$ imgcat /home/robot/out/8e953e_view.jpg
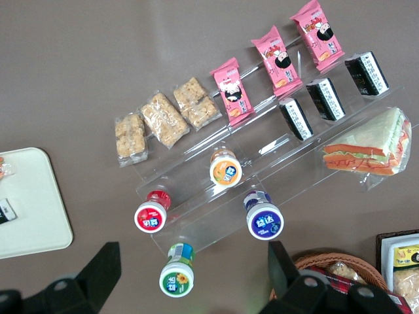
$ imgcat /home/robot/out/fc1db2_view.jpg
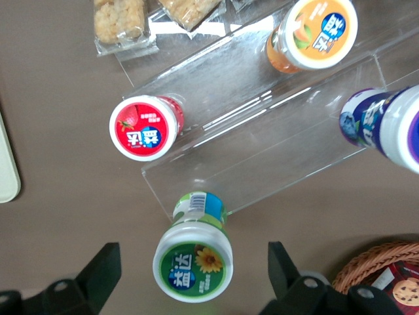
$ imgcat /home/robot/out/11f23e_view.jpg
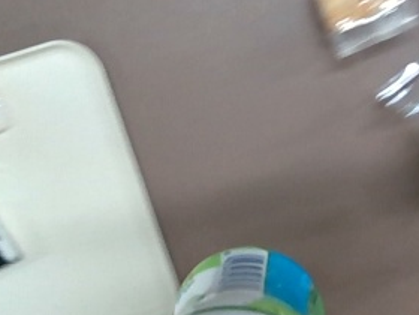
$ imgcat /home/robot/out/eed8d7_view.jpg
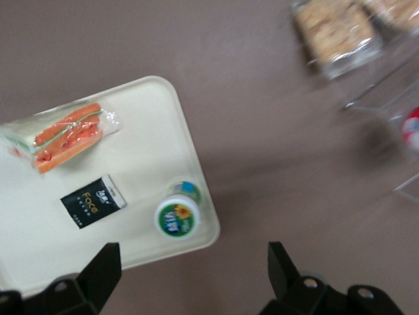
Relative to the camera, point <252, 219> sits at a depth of 39.5 cm.
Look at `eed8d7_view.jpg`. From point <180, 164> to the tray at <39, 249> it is 27.7 cm.
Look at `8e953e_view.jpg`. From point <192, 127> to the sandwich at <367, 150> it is 35.3 cm.
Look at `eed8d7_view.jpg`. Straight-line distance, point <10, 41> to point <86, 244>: 31.8 cm.
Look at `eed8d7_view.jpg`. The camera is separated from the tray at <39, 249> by 41.0 cm.
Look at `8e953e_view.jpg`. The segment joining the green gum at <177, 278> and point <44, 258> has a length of 46.8 cm.
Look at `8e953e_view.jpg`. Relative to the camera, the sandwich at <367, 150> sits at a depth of 35.8 cm.
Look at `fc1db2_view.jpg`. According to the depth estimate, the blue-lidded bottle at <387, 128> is 15.4 cm from the camera.
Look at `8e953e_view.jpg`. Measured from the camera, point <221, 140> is 58.7 cm away.
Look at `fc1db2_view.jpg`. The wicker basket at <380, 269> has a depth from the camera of 37.5 cm.
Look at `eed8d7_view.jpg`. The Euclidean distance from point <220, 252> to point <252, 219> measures 7.6 cm.
